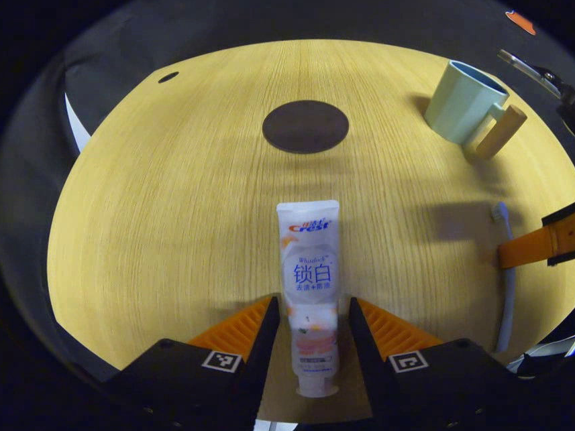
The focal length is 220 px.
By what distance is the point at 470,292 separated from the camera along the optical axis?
0.11m

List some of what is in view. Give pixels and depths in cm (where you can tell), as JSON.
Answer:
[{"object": "cup", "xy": [461, 102], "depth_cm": 12.7}, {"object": "dark round coaster", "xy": [305, 127]}, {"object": "white toothpaste tube", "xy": [311, 269]}, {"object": "toothbrush", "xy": [508, 287]}, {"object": "wooden table", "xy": [166, 220], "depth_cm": 17.4}]

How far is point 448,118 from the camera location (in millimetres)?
156

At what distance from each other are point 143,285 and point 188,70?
51.1 centimetres

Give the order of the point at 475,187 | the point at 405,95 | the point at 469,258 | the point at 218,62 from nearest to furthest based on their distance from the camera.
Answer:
the point at 469,258 → the point at 475,187 → the point at 405,95 → the point at 218,62

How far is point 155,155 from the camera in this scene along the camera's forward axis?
216 mm

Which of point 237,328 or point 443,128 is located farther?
point 443,128

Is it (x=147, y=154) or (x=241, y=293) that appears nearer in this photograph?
(x=241, y=293)

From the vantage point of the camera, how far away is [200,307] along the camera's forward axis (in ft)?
0.46

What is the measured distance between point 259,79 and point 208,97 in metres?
0.08

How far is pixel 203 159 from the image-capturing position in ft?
0.65

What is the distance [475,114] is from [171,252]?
32.2 centimetres

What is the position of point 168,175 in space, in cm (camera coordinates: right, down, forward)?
(-12.8, -4.5, 19.7)

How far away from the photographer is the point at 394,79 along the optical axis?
9.45 inches

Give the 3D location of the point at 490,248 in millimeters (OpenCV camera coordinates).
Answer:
(181, 37, 125)

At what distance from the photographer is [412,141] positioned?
180 millimetres

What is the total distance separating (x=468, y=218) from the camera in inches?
5.47

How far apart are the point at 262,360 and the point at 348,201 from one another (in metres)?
0.14
